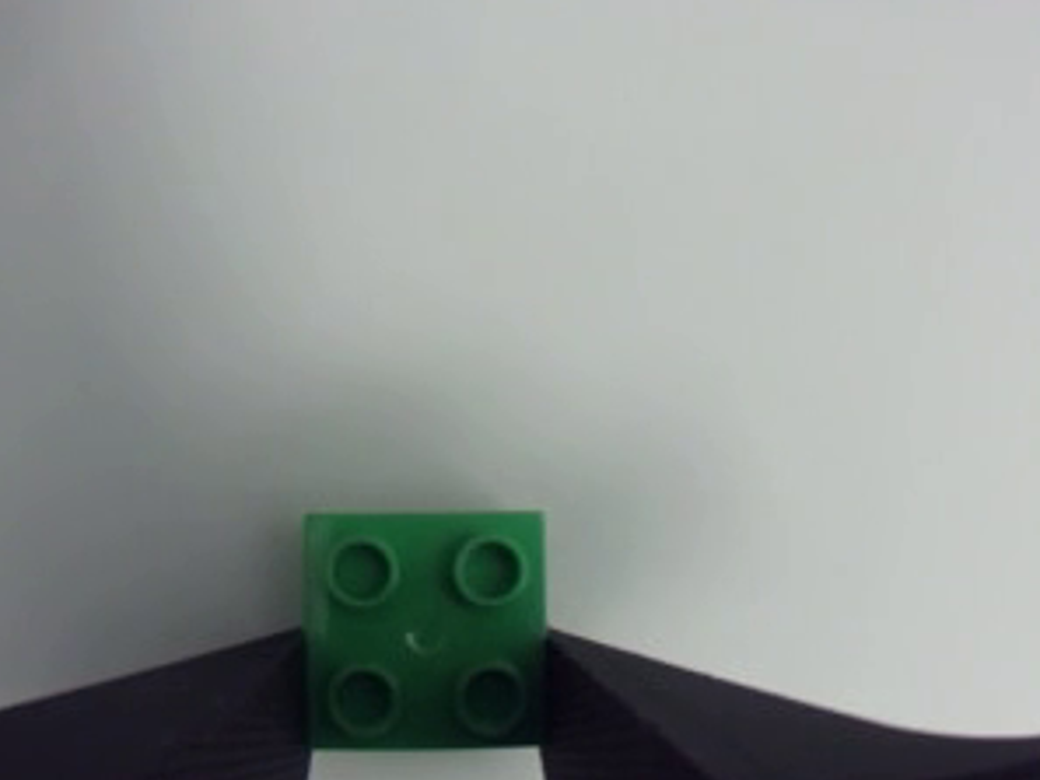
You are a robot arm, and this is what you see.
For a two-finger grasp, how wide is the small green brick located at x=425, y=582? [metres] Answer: 0.032 m wide.
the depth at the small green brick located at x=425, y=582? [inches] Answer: The small green brick located at x=425, y=582 sits about 4.2 in away.
